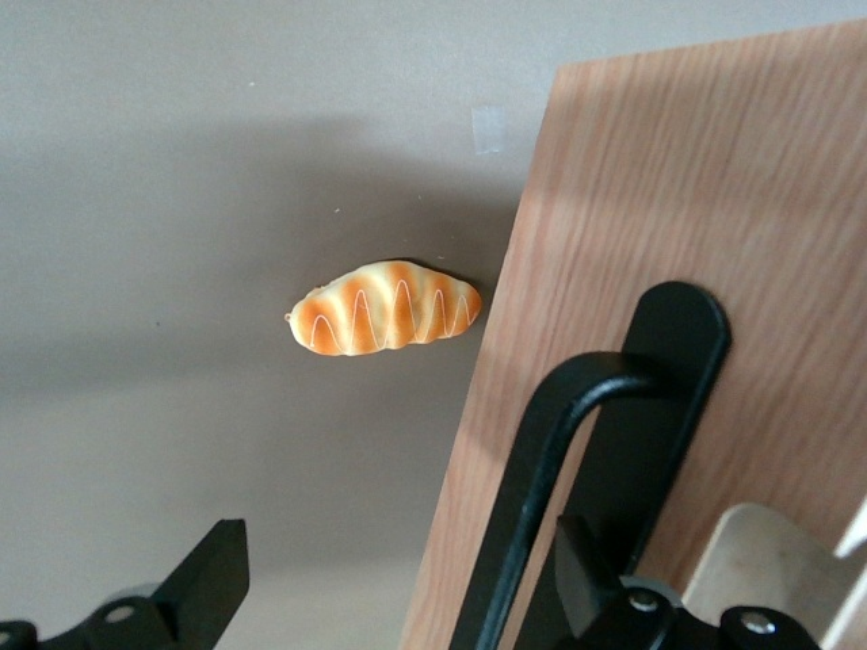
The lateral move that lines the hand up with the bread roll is 21 mm to the left.
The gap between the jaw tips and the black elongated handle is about 54 mm.
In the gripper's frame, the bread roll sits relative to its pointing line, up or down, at 38 mm up.
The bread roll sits 346 mm from the camera.
